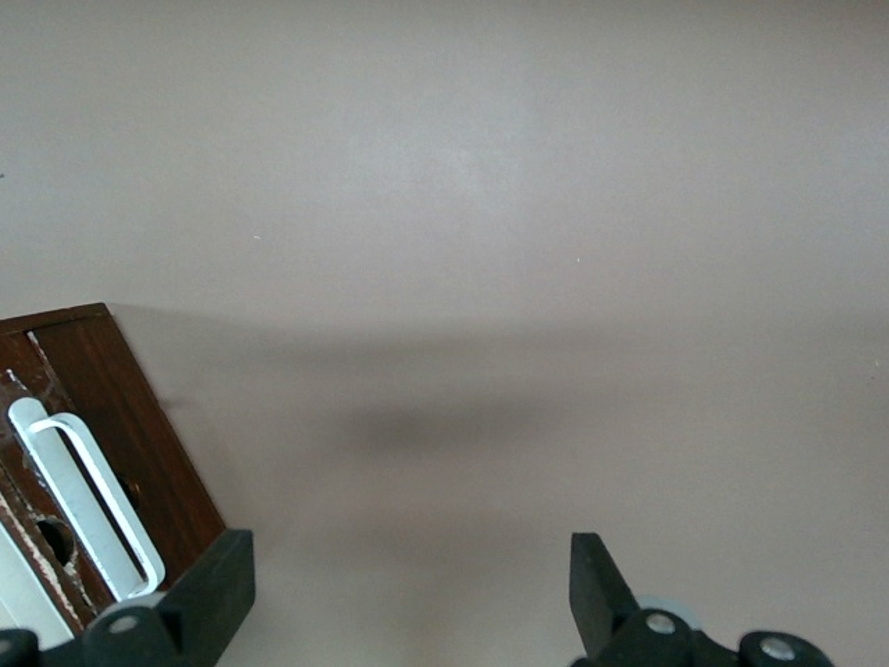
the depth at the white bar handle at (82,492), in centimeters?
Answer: 43.2 centimeters
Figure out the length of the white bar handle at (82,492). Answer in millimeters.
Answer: 186 millimeters
